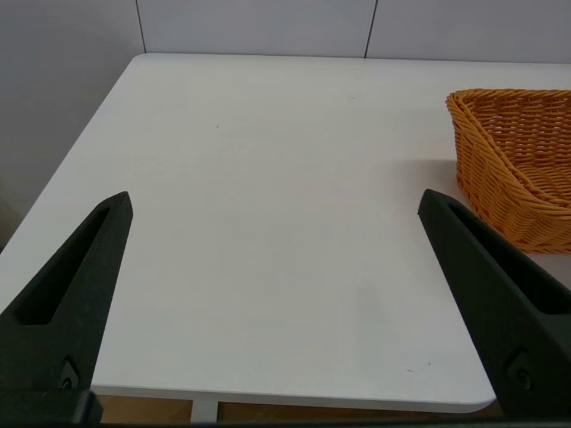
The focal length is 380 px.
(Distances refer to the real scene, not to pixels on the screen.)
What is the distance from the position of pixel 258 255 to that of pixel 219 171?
0.134m

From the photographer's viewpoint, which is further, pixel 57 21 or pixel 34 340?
pixel 57 21

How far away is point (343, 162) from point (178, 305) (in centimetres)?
26.5

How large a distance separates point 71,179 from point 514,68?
0.753m

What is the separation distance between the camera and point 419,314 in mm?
323

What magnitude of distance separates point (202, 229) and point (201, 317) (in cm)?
9.8

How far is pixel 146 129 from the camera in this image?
0.496 m

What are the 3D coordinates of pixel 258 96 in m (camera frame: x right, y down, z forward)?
(-0.042, -0.179, 0.584)

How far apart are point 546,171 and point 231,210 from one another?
36.4 centimetres

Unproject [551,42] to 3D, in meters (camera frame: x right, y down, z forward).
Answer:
(0.469, -0.304, 0.722)

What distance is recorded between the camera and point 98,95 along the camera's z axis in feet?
2.460

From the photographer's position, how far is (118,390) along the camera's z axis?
0.863ft

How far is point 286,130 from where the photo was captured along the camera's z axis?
0.516m

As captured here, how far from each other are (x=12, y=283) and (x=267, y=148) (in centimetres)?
30.8

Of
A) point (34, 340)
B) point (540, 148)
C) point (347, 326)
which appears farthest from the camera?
point (540, 148)

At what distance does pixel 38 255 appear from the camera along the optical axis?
331mm

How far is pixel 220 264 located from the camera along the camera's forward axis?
343mm

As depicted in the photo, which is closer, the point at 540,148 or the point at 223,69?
the point at 540,148

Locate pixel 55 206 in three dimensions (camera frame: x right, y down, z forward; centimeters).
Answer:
(-23.9, -0.8, 37.9)

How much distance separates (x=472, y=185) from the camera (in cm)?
40.8

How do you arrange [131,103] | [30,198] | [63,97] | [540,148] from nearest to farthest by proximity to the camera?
[540,148], [131,103], [63,97], [30,198]

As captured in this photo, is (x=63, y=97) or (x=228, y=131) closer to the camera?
(x=228, y=131)

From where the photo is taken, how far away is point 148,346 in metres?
0.281
